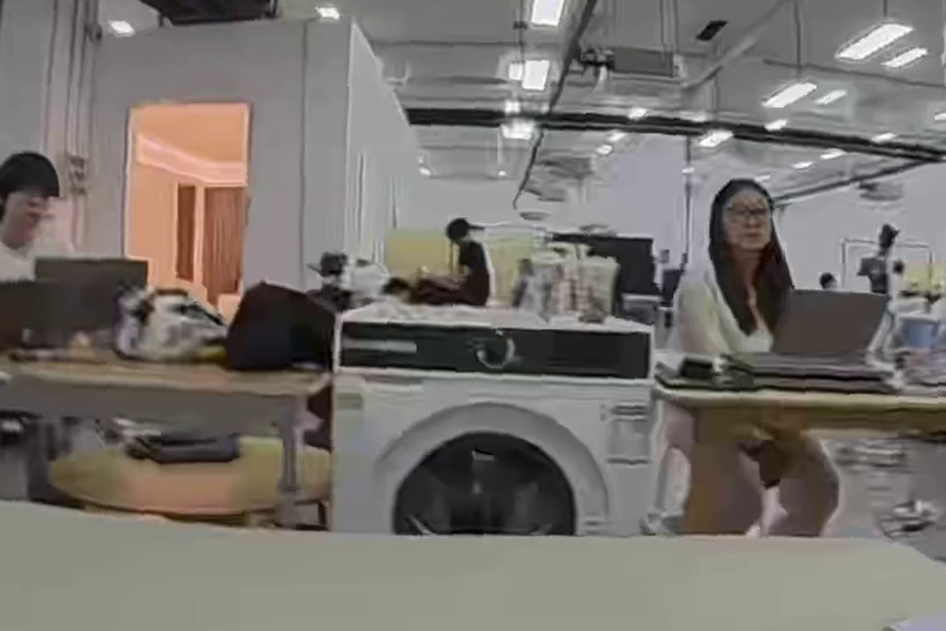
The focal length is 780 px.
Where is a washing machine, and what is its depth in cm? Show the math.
Position in the image: (479, 420)
Edges: (335, 417), (656, 426)
Apparent size = sqrt((656 - 335)**2 + (426 - 417)**2) = 321 px
True size ~ 58.7 cm
Distance = focal length * true size / apparent size = 780 * 58.7 / 321 = 142.6 cm
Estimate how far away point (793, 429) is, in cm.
131.0
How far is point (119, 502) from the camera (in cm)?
162.0
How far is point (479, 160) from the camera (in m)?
8.267
